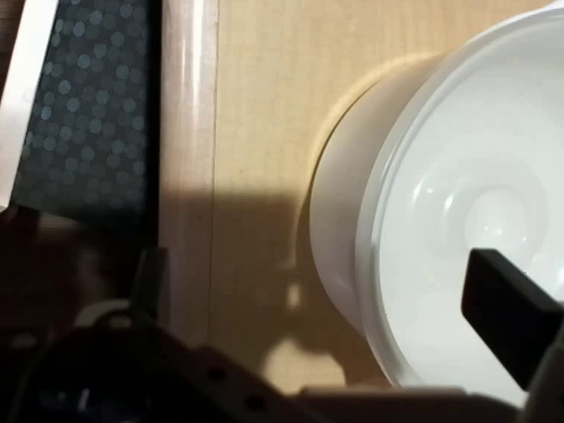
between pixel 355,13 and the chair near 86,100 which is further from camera I think the chair near 86,100.
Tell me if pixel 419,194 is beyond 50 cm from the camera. No
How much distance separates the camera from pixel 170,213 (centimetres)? Looks like 30.0 cm.
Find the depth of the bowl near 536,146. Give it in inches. It's 13.5 in away.
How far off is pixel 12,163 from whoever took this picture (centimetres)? About 56.9 cm from the camera.
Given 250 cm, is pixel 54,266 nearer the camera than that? Yes
